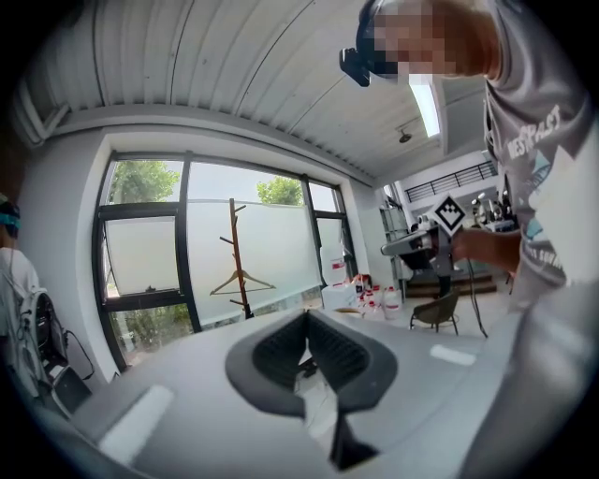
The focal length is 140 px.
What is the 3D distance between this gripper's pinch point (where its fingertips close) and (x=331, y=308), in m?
1.54

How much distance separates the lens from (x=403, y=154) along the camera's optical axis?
226.7cm

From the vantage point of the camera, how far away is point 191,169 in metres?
1.29

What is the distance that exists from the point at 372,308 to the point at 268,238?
1624 millimetres

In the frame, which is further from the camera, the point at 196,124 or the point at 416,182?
the point at 416,182

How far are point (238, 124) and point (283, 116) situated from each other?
542 mm

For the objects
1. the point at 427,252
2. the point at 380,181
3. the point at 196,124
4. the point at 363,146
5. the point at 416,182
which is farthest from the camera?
the point at 416,182

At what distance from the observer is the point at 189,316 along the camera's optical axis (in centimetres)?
97.6

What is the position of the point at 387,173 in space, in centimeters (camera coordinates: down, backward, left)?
(-161.9, -297.6, -209.2)

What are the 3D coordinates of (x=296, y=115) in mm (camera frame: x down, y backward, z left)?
(-1498, -1381, 66)

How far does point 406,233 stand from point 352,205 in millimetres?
1180

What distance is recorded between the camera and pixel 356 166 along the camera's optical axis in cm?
267.9

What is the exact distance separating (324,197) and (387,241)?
137.3 centimetres

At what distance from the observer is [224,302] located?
50.74 inches

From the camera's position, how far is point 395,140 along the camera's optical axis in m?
1.88

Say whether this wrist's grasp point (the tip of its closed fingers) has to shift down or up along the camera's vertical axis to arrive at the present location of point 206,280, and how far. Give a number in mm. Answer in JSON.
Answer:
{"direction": "down", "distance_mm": 357}

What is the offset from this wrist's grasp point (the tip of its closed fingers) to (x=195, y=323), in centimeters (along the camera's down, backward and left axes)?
(70.8, -87.8, 97.2)

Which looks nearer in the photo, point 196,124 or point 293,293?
point 196,124

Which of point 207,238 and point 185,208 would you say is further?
point 207,238

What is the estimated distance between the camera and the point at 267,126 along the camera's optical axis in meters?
1.45

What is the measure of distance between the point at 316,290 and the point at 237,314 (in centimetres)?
118.2

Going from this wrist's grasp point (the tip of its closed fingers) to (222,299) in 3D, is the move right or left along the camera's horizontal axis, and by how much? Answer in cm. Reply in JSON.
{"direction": "left", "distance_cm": 82.8}

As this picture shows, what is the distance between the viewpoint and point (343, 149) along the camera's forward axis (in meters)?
2.13

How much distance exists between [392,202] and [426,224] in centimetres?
637.4

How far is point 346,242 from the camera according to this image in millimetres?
2683

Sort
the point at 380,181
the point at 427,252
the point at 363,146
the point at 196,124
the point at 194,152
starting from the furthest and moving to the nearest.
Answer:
the point at 380,181, the point at 363,146, the point at 194,152, the point at 196,124, the point at 427,252

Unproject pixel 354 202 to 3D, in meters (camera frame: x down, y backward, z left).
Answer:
(-0.706, -2.564, -1.006)
